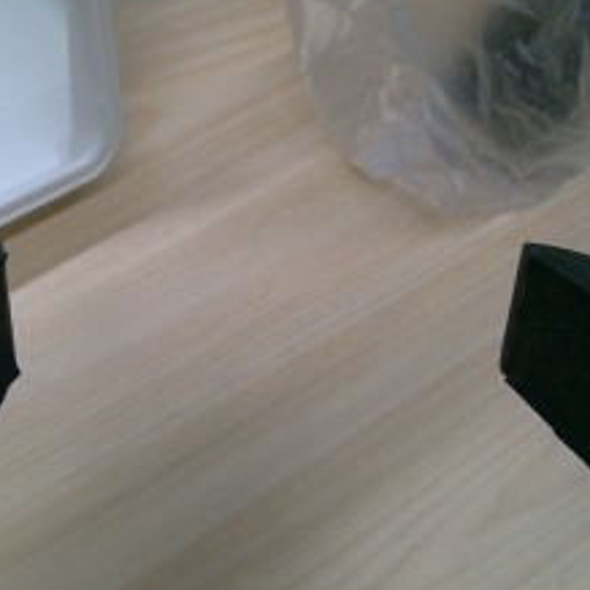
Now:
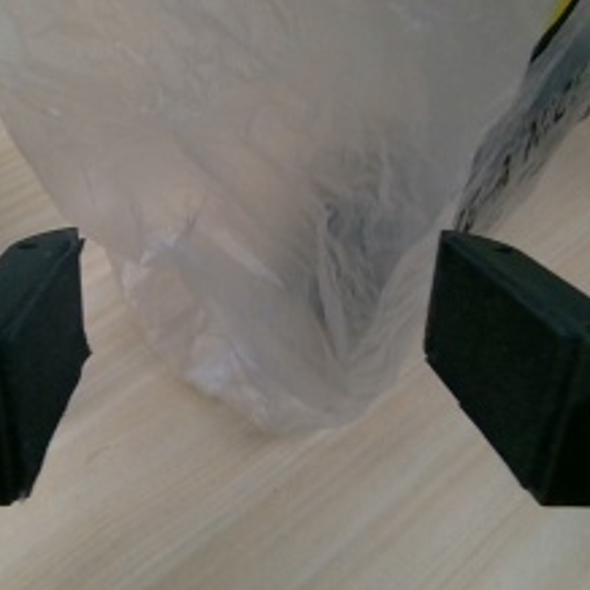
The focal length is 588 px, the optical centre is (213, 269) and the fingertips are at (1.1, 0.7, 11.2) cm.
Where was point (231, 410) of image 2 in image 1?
[398, 197]
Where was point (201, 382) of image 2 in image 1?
[369, 168]
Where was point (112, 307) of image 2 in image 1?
[286, 84]
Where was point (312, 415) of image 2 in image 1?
[493, 200]
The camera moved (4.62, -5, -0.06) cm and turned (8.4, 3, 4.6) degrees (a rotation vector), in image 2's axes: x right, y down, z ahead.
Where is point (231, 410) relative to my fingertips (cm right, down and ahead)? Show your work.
Match in image 1: (398, 197)
Lens distortion: small
Corrected for the turn = (398, 197) rotated by (-8.4, -3, -4.6) degrees = (360, 271)
Shift in y = 271 - 410 = -139 px
Pixels from centre = 271 - 269 = 2 px
Depth = (focal length × move down - pixels from centre × move ahead) / shift = (588 × (-5) - 2 × (-0.06)) / (-139) = (-2940 - (-0.12)) / (-139) = -2939.88 / (-139) = 21.2 cm
Right of the camera = (x - centre x) × depth / focal length = (231 - 213) × 21.2 / 588 = 0.6 cm
Down from the camera = (y - centre y) × depth / focal length = (410 - 269) × 21.2 / 588 = 5.1 cm
Offset = (right, down, depth) - fingertips = (0.6, 5.1, 21.2) - (1.1, 0.7, 11.2) = (-0.5, 4.4, 10.0) cm
Between the fingers? no
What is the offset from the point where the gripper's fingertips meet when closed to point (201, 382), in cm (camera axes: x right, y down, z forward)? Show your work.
Match in image 1: (369, 168)
Lens distortion: small
Corrected for the turn = (369, 168) rotated by (-8.4, -3, -4.6) degrees = (329, 245)
Shift in y = 245 - 382 = -137 px
Pixels from centre = 245 - 269 = -24 px
Depth = (focal length × move down - pixels from centre × move ahead) / shift = (588 × (-5) - (-24) × (-0.06)) / (-137) = (-2940 - 1.44) / (-137) = -2941.44 / (-137) = 21.5 cm
Right of the camera = (x - centre x) × depth / focal length = (201 - 213) × 21.5 / 588 = -0.4 cm
Down from the camera = (y - centre y) × depth / focal length = (382 - 269) × 21.5 / 588 = 4.1 cm
Offset = (right, down, depth) - fingertips = (-0.4, 4.1, 21.5) - (1.1, 0.7, 11.2) = (-1.5, 3.4, 10.3) cm
Between the fingers? no
